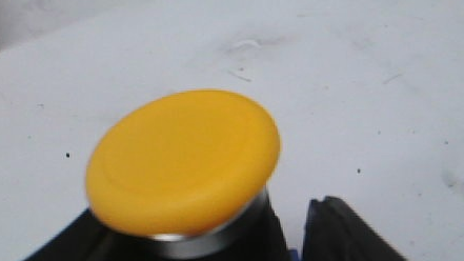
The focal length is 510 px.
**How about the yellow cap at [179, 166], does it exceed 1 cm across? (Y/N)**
Y

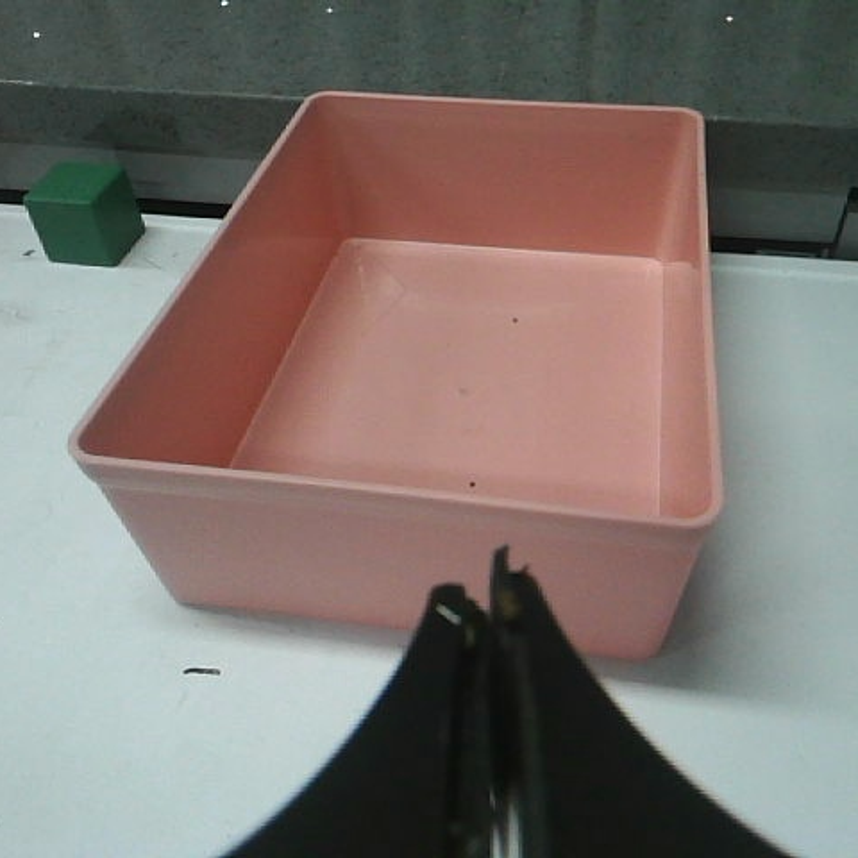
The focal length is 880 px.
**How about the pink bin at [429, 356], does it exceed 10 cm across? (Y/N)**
Y

